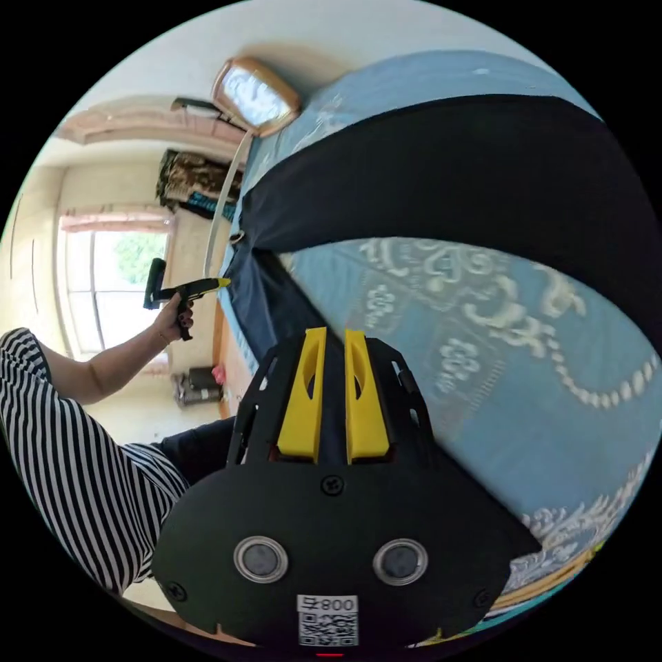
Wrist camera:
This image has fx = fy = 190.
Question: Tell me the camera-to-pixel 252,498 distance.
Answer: Approximately 41 millimetres

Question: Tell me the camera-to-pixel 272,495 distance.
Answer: Approximately 42 millimetres

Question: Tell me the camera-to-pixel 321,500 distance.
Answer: Approximately 42 millimetres

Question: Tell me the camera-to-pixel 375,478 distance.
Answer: Approximately 46 millimetres

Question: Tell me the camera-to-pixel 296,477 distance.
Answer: Approximately 47 millimetres

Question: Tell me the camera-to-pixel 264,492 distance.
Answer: Approximately 43 millimetres

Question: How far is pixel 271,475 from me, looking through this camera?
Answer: Approximately 47 millimetres

